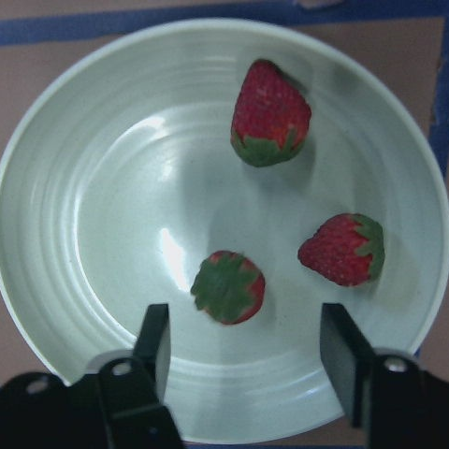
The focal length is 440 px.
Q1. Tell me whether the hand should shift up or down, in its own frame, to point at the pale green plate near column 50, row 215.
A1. up

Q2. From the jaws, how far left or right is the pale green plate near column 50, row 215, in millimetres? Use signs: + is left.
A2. 86

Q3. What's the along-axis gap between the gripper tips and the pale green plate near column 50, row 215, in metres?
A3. 0.04

